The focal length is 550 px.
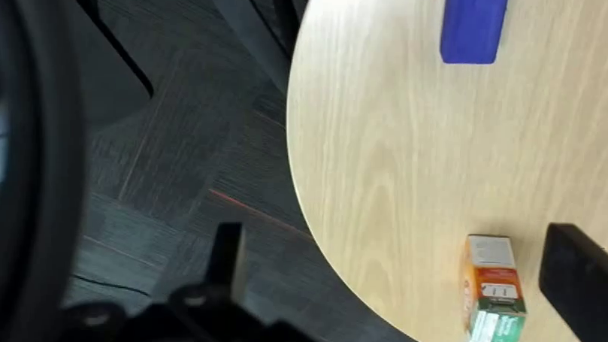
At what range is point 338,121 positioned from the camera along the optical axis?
61.3 centimetres

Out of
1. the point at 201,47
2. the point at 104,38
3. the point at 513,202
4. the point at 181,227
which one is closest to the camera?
the point at 104,38

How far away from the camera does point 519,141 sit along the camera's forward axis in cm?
61.3

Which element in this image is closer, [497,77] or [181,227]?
[497,77]

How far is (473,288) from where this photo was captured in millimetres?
629

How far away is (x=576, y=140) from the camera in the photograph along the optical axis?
0.60 meters

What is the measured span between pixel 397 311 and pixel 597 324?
2.200ft

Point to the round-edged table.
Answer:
(375, 135)

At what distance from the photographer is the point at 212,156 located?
1.60 metres

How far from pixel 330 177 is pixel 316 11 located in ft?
0.66

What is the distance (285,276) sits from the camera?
1.89 metres

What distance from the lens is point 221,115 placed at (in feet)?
4.98

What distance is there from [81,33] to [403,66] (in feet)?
1.06

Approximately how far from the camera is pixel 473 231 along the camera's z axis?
2.271ft

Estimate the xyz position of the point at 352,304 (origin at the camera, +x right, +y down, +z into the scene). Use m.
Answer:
(0.170, 0.476, 1.956)

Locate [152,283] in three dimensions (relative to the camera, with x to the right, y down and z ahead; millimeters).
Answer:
(-545, 405, 1956)

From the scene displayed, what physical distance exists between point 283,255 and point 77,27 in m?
1.38

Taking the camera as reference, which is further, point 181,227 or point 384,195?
point 181,227
